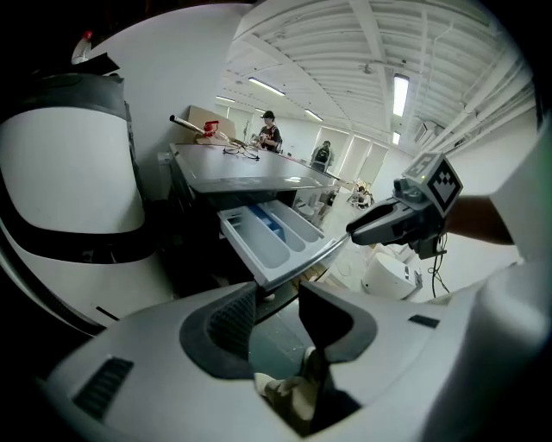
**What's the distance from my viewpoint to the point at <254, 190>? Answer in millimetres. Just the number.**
218

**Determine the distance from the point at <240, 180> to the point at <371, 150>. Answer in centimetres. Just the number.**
656.3

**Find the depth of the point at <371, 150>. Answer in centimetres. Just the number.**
443.0

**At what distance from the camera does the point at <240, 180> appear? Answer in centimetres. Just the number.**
23.8

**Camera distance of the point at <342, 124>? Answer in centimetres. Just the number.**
440.4

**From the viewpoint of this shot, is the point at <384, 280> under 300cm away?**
yes

